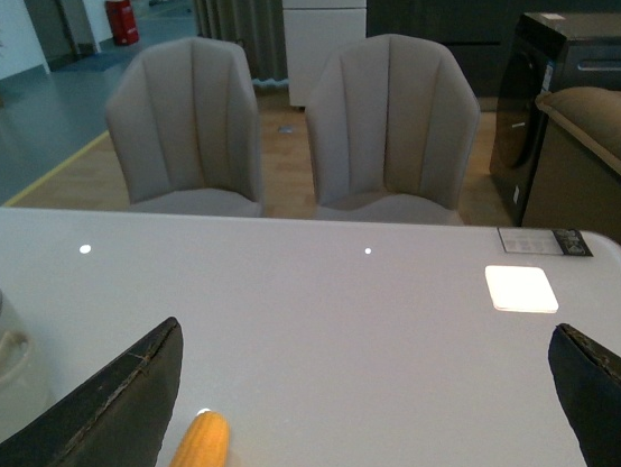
How far away from the viewer does the spot at pixel column 345, row 107 sit in centimeters? -> 124.6 cm.
In this picture, how far from the camera is the spot at pixel column 298, row 316 in centimeters? -> 60.7 cm.
Distance from camera: which is greater, the spot at pixel column 378, row 421 or the spot at pixel column 365, row 299? -> The spot at pixel column 365, row 299.
